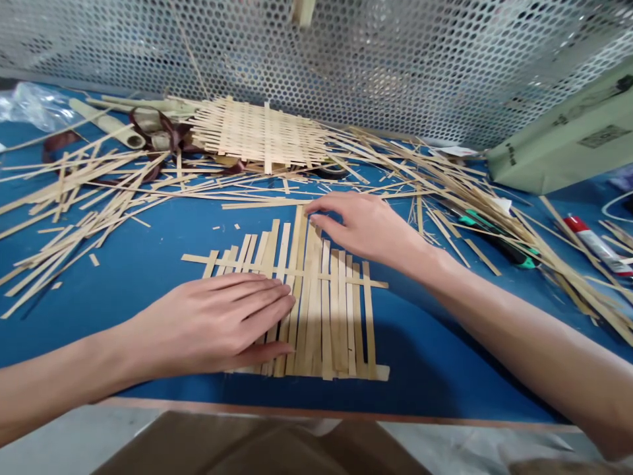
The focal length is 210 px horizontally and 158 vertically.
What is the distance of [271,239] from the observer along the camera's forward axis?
0.273 metres

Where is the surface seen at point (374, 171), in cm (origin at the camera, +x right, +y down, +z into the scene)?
(10.4, -16.2, 41.2)

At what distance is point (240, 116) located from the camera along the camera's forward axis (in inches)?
12.88

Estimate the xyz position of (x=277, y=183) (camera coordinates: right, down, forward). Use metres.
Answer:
(-0.066, -0.118, 0.337)

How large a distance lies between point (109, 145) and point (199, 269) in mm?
315

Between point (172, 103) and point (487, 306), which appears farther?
point (172, 103)

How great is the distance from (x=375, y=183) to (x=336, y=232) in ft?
0.695

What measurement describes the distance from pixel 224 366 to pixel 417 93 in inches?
23.18

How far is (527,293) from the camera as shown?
1.124ft

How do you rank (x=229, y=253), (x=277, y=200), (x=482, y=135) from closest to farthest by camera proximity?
(x=229, y=253) < (x=277, y=200) < (x=482, y=135)

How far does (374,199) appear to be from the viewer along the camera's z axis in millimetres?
236

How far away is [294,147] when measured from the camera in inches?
13.43

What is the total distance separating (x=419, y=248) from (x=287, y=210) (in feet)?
0.601

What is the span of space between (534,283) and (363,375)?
0.312 m

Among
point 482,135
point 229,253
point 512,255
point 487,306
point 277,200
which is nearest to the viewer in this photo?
point 487,306

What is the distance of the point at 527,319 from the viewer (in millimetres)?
212

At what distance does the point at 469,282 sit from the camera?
0.700 feet

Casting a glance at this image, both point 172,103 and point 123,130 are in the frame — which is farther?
point 172,103

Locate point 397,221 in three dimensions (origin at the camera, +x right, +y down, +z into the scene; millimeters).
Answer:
(80, -21, 231)

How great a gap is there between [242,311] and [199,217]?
0.619ft

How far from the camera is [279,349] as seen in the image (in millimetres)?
175

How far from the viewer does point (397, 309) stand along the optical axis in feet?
0.892

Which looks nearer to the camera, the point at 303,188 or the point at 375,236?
the point at 375,236
